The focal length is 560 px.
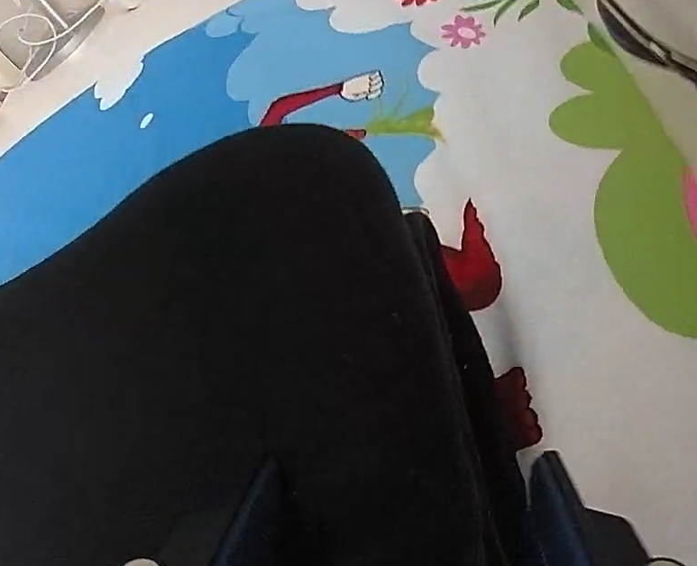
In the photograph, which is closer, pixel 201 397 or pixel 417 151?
pixel 201 397

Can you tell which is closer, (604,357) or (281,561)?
(281,561)

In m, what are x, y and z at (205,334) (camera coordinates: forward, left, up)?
(0.148, 0.039, -0.014)

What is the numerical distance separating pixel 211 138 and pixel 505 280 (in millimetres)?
202

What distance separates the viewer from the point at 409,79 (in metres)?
0.267

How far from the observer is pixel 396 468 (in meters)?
0.116

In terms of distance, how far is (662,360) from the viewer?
15.6 centimetres

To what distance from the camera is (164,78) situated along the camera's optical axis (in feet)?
1.261

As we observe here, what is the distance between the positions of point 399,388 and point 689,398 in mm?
97

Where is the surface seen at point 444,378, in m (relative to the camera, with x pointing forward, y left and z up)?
(0.127, -0.022, -0.022)

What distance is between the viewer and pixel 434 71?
26.3 cm

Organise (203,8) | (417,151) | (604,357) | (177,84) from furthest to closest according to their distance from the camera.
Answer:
(203,8)
(177,84)
(417,151)
(604,357)

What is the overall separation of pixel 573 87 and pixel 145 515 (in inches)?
9.15

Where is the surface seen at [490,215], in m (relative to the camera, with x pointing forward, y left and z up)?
(0.208, -0.054, 0.026)

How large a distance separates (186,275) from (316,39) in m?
0.223

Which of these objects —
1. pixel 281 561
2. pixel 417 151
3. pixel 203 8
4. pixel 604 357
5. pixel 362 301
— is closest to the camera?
pixel 281 561

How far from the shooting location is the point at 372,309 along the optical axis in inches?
5.39

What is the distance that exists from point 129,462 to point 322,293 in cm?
7.3

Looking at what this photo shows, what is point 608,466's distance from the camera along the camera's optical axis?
14.9 cm

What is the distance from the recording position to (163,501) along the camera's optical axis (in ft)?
0.430

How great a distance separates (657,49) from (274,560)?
16.8 cm

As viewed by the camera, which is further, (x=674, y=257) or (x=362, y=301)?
(x=674, y=257)

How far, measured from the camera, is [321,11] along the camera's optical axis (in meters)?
0.339
